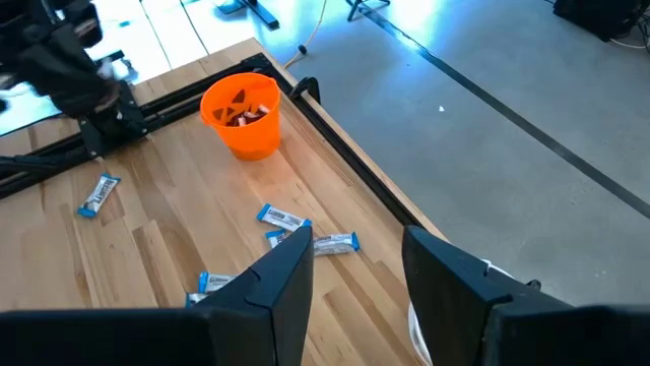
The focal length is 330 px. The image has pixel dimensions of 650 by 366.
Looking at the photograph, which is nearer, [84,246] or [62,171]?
[84,246]

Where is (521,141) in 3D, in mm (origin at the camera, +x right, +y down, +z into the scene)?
(1027, -222, 1772)

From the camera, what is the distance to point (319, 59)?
2.247 m

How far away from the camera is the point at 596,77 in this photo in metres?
2.023

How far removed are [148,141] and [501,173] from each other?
1.579 m

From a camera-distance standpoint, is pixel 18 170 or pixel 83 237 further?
pixel 18 170

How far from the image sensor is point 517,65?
2.119 m

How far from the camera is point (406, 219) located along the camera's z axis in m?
0.576

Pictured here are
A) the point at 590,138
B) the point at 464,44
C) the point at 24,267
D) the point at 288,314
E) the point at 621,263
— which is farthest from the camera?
the point at 464,44

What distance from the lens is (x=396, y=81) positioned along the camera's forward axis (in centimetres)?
208.4

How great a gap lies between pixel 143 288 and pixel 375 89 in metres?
1.788

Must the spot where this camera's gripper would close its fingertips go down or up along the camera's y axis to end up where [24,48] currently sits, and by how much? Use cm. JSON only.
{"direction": "up", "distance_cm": 16.9}

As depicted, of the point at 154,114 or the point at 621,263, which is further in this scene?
the point at 621,263

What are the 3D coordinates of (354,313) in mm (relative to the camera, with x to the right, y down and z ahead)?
(36, 200, 502)

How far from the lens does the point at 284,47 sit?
234.8 cm

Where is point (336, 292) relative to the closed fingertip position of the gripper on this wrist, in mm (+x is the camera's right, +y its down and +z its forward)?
(-3, 154, 412)

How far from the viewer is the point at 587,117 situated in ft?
6.060

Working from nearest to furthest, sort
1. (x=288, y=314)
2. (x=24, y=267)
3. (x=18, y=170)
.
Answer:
(x=288, y=314) → (x=24, y=267) → (x=18, y=170)

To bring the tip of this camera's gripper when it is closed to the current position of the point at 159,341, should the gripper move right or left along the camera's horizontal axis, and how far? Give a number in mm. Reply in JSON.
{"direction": "left", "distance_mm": 29}

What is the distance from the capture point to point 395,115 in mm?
1920

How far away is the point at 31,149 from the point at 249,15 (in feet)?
7.456

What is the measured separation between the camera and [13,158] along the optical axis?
2.049 feet

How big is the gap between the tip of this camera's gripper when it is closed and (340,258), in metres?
0.455

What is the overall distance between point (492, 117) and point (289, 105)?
1525 millimetres

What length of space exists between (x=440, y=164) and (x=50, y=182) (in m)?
1.554

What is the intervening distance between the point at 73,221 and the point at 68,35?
377 millimetres

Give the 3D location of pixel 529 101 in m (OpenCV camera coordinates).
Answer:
(1.174, -0.485, 1.939)
